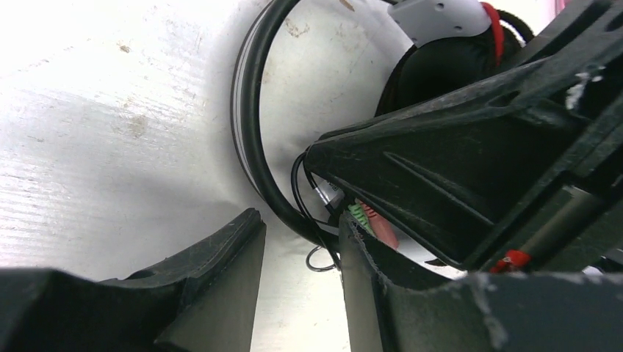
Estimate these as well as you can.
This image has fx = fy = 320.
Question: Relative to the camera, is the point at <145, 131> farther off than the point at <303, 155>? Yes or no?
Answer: no

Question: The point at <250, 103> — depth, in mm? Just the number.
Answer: 143

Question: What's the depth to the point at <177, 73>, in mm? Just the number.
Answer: 140

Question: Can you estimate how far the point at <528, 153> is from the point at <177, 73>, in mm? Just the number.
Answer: 141

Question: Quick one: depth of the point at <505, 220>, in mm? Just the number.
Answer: 112

